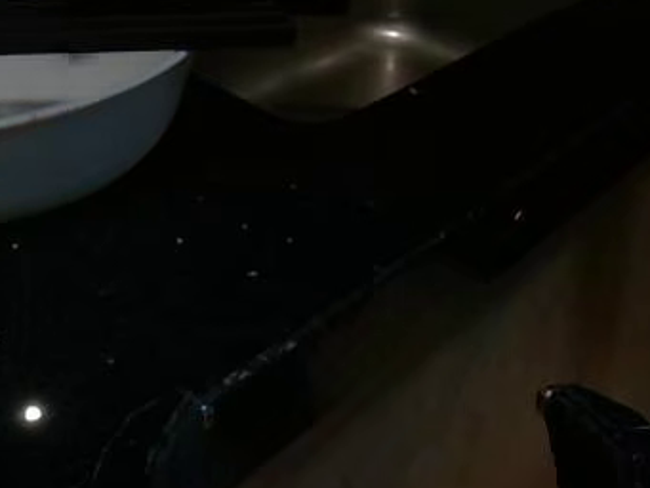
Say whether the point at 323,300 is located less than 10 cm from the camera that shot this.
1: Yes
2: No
2
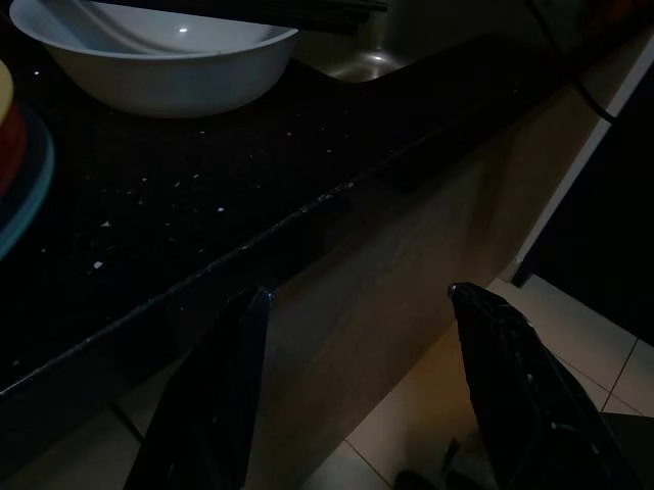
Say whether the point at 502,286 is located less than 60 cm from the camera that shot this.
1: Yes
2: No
2
